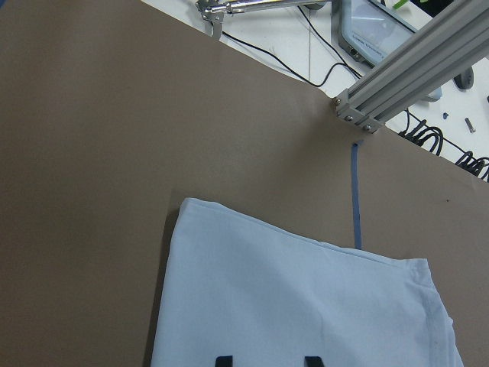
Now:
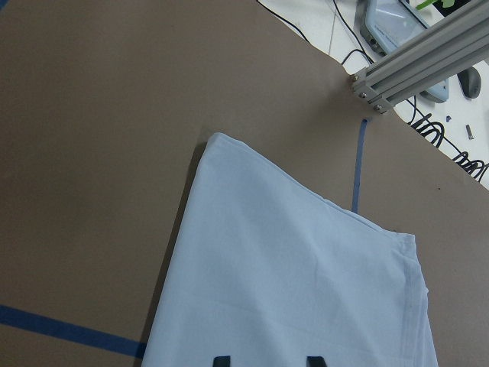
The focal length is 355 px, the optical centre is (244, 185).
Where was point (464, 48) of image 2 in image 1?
[447, 58]
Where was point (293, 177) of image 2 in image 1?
[283, 225]
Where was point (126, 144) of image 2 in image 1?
[86, 232]
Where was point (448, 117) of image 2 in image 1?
[445, 114]
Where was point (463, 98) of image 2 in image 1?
[457, 91]
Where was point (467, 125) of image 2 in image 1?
[466, 119]
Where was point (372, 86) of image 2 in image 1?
[357, 108]
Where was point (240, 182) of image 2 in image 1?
[223, 245]
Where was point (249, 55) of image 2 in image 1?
[217, 100]
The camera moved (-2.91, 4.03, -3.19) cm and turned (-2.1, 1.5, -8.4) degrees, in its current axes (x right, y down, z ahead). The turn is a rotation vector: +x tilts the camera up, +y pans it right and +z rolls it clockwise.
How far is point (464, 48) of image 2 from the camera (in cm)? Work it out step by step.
Match in image 1: (447, 58)
Lens distortion: small
With the camera's turn undone = (447, 58) rotated by (2.1, -1.5, 8.4) degrees = (454, 76)
Parallax in y = 76 - 48 = 28 px
Pixels from centre = 76 - 185 = -109 px
Depth = (focal length × move down - pixels from centre × move ahead) / parallax = (355 × 4.03 - (-109) × (-3.19)) / 28 = (1430.65 - 347.71) / 28 = 1082.94 / 28 = 38.7 cm
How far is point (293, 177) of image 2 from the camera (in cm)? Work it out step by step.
Match in image 1: (283, 225)
Lens distortion: small
With the camera's turn undone = (283, 225) rotated by (2.1, -1.5, 8.4) degrees = (268, 216)
Parallax in y = 216 - 177 = 39 px
Pixels from centre = 216 - 185 = 31 px
Depth = (focal length × move down - pixels from centre × move ahead) / parallax = (355 × 4.03 - 31 × (-3.19)) / 39 = (1430.65 - (-98.89)) / 39 = 1529.54 / 39 = 39.2 cm
